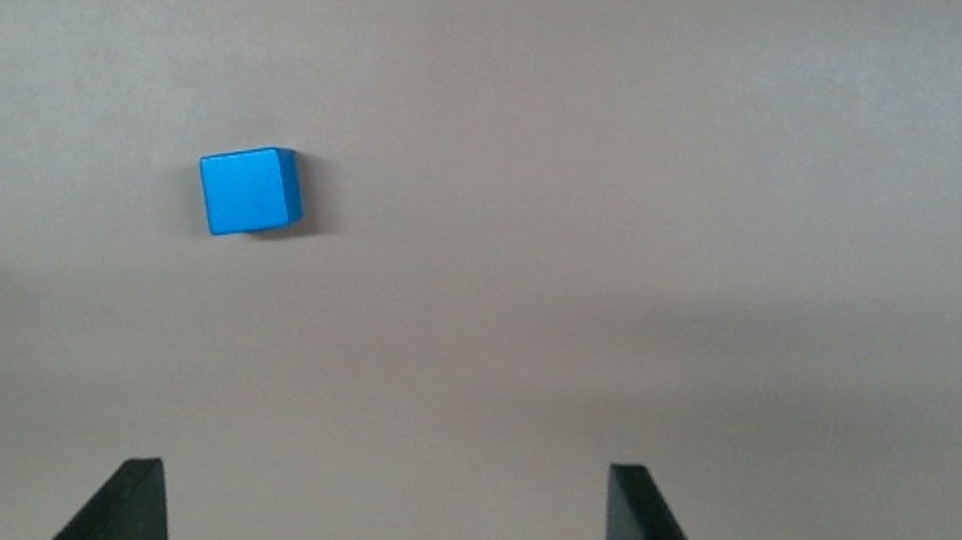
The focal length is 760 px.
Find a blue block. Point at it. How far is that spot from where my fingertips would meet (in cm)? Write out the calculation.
Where the fingertips would meet: at (394, 482), depth ≈ 16.4 cm
Blue block: at (251, 187), depth ≈ 45.6 cm
Ahead = object depth − fingertip depth = 45.6 − 16.4 = 29.2 cm
Right of the fingertips ≈ -10.6 cm
Down from the fingertips ≈ -7.3 cm
Straight-line distance = √(ahead² + right² + down²) = √(29.2² + (-10.6)² + (-7.3)²) = 31.9 cm
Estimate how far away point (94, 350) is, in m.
0.514
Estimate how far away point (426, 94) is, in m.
0.498
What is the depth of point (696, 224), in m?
0.503
